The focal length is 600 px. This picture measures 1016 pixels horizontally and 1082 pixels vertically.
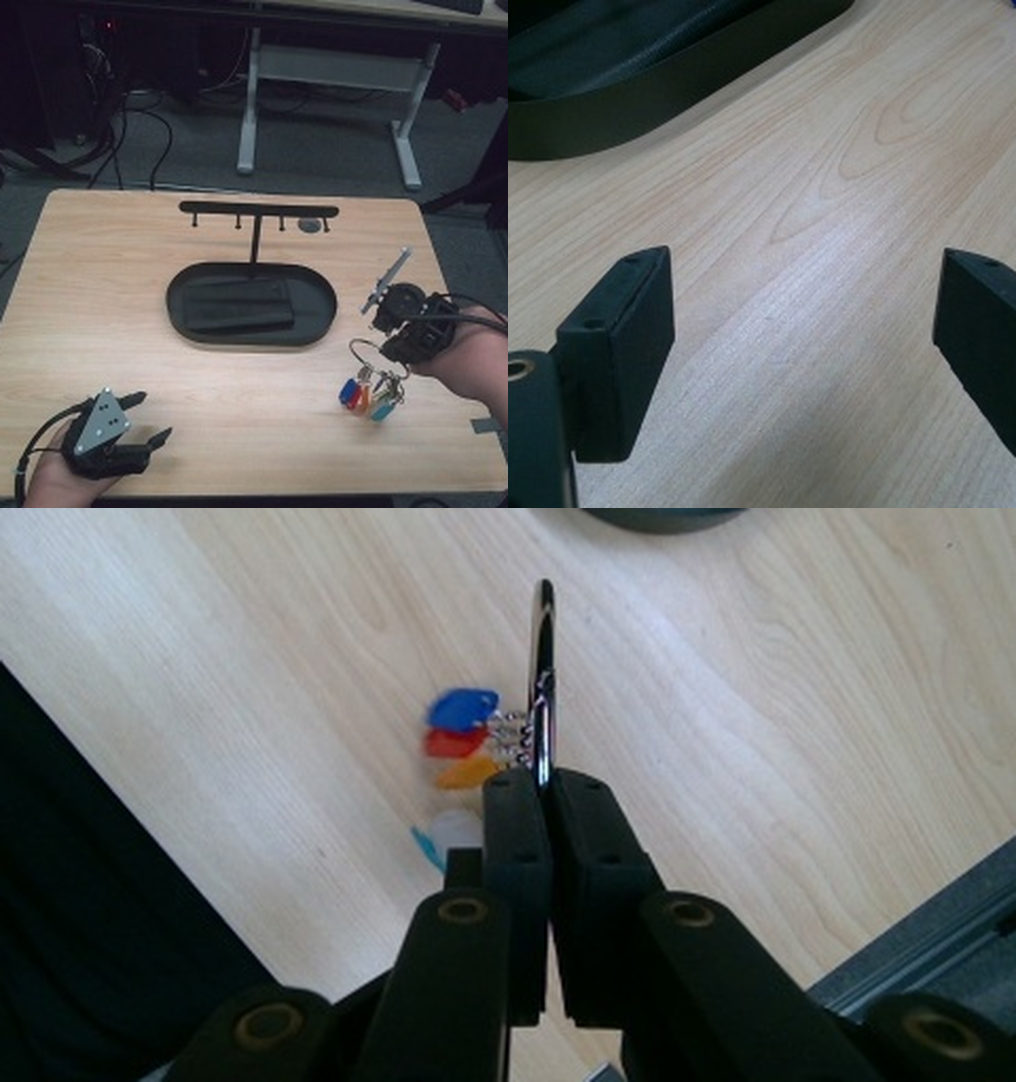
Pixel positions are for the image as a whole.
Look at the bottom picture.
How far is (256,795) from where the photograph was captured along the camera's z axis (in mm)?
260

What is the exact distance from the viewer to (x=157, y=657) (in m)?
0.245

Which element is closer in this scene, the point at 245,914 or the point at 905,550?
the point at 245,914

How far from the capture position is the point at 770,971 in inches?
2.48

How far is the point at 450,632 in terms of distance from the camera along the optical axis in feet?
0.863

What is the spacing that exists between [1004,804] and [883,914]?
0.287 ft

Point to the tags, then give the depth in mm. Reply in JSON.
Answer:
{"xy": [461, 738], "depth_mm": 264}

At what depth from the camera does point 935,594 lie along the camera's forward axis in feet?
0.981

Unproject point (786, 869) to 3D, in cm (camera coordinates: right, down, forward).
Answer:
(14.4, 3.9, 31.0)

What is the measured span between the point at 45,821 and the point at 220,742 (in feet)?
0.392

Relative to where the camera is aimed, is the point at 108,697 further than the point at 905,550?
No

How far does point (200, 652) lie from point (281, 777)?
0.203ft

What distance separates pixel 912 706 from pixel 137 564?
36.7cm

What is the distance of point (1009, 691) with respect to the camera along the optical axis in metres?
0.315

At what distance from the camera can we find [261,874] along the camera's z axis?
26.6cm

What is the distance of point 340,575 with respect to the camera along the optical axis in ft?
0.826

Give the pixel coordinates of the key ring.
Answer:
(545,675)

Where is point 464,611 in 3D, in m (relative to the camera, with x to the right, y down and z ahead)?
(-0.020, -0.082, 0.263)

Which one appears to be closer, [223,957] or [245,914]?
[245,914]
